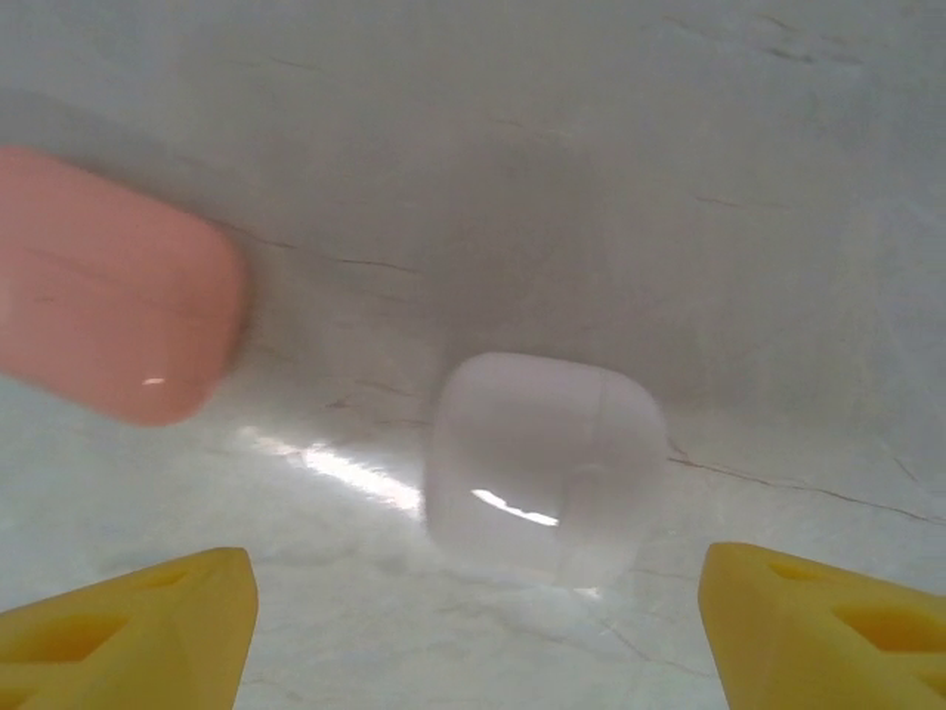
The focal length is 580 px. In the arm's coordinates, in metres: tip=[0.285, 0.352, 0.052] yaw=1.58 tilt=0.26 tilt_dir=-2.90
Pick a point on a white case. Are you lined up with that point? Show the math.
White case: at (543, 466)
Spot straight below the gripper: (485, 481)
Error right in the image ~ 0.013 m
Error up in the image ~ 0.004 m
Image right, in the arm's axes = (cos(yaw), sin(yaw)) = (cos(1.58), sin(1.58)) = (-0.009, 1.000)
Image up, in the arm's axes = (-sin(yaw), cos(yaw)) = (-1.000, -0.009)
Move = error right * image right + error up * image up = 0.013 * (-0.009, 1.000) + 0.004 * (-1.000, -0.009) = (-0.004, 0.013) m
Target = tip + move = (0.285, 0.352) + (-0.004, 0.013) = (0.281, 0.365) m
Distance to move = sqrt((-0.004)**2 + 0.013**2) = 0.014 m
Lined up (within 0.02 m)? 0.014 < 0.02, so yes
